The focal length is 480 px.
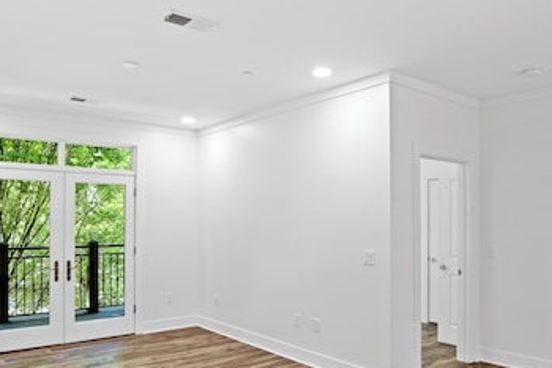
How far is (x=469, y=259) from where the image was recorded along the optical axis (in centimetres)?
501

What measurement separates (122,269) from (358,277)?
11.2 ft

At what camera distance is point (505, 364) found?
4.80 meters

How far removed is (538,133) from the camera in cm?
476

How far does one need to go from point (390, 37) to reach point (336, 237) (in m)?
1.99

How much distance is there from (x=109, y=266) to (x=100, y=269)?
0.40 ft

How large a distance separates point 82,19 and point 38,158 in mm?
4038

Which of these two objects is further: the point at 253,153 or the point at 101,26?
the point at 253,153

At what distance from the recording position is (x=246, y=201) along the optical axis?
5995mm

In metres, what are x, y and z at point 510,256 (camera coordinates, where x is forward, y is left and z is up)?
(4.88, -2.42, -0.76)

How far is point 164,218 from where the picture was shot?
6.69 meters

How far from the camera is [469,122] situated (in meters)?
5.12

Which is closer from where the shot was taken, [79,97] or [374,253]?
[374,253]

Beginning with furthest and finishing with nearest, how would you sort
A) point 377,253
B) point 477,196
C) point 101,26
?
point 477,196, point 377,253, point 101,26

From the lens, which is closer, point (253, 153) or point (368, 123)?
point (368, 123)

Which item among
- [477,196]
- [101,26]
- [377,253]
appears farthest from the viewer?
[477,196]

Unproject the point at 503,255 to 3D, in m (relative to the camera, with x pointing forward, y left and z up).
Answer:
(4.93, -2.38, -0.75)

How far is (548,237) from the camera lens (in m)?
4.61

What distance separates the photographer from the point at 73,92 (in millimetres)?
5072

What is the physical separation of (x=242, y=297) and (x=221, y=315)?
57 centimetres

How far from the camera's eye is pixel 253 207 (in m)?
5.88

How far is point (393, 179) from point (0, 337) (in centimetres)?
467

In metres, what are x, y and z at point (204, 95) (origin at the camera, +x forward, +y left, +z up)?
(5.19, 0.75, 0.91)
